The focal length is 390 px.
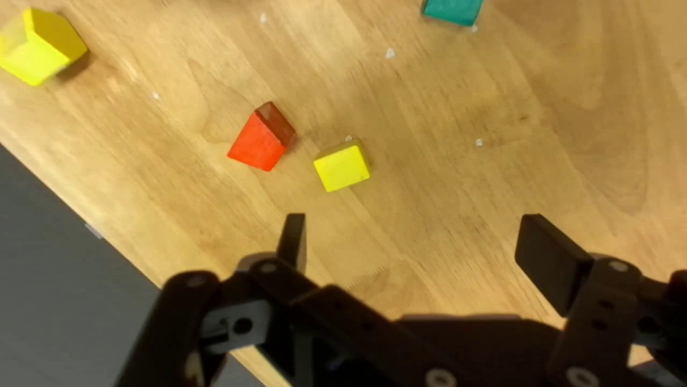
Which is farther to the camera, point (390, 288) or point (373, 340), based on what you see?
point (390, 288)

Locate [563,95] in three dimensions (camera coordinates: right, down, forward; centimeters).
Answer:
(15.7, -7.1, 28.2)

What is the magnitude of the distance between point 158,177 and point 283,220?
11.5 centimetres

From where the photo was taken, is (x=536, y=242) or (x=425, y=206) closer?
(x=536, y=242)

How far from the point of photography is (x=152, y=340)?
8.5cm

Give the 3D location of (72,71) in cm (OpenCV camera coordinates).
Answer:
(-21.6, -9.9, 31.2)

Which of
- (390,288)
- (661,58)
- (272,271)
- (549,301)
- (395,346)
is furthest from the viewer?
(390,288)

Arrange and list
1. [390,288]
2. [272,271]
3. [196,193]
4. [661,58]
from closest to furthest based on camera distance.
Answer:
1. [272,271]
2. [661,58]
3. [196,193]
4. [390,288]

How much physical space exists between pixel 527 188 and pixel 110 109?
0.344 metres

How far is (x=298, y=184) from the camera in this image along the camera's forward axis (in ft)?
1.097

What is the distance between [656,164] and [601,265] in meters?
0.242

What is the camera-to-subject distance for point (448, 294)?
14.46 inches

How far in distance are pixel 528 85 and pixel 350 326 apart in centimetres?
25.9

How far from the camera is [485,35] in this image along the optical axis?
0.886ft

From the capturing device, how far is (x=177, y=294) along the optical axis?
0.100 m

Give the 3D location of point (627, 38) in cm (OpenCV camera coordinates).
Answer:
(18.7, -10.4, 26.2)

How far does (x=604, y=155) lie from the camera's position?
297mm

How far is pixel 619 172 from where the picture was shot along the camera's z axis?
0.301 meters

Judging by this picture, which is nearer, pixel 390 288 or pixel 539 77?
pixel 539 77

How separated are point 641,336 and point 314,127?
244mm

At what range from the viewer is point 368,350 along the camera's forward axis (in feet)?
0.250

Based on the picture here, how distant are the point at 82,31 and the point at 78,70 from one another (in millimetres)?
31

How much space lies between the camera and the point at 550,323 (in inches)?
14.56
